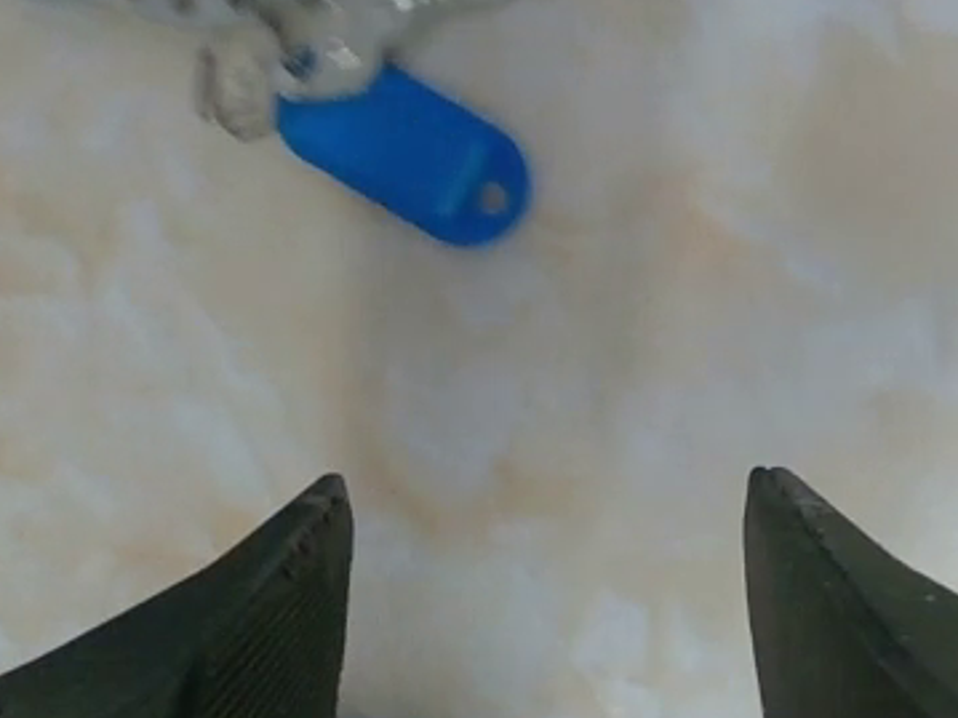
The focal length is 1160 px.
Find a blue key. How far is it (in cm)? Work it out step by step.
Location: (422, 158)
Edges: (327, 99), (522, 215)
Apparent size = √((522 - 327)² + (215 - 99)²) = 227 px
Real size ≈ 4.0 cm
Depth = focal length × real size / apparent size = 1160 × 4.0 / 227 = 20.4 cm
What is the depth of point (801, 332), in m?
0.206
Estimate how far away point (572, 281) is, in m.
0.209
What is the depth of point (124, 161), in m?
0.213
